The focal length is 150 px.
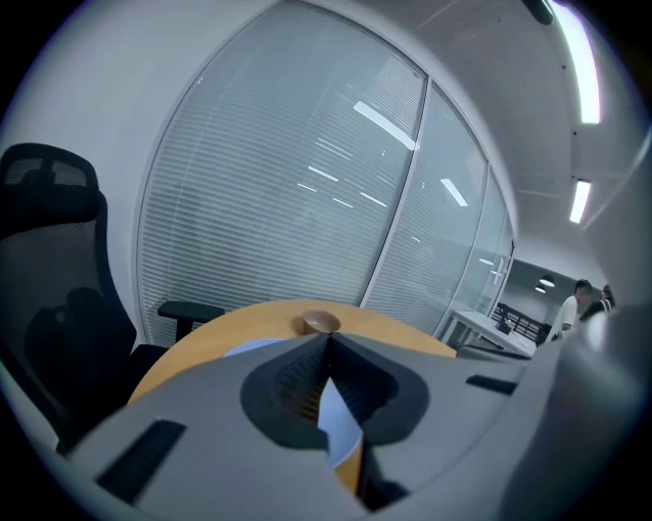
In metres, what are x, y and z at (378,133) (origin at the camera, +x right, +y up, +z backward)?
(0.257, 0.627, -0.609)

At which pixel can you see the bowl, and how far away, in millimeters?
(321,323), 463 millimeters

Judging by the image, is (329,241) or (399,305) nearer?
(329,241)

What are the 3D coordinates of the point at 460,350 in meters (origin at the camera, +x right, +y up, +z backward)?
(1.970, -1.335, -1.637)

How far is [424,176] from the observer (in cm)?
74.0

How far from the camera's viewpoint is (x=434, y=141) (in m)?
0.702

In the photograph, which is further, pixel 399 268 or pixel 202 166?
pixel 399 268

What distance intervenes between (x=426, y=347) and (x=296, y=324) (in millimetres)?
536

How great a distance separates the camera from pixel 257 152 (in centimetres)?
48.9

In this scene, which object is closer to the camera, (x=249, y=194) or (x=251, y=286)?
(x=249, y=194)

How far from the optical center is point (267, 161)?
0.511 metres

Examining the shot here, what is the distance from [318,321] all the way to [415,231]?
74.2cm

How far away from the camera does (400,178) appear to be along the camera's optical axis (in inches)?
28.06

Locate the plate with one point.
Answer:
(338, 416)

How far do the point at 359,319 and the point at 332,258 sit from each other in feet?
0.956

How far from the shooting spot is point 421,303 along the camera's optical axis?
103.4cm

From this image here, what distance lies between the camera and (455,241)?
99.6cm

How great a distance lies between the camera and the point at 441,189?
32.02 inches

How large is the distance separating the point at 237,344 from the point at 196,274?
1.421 feet
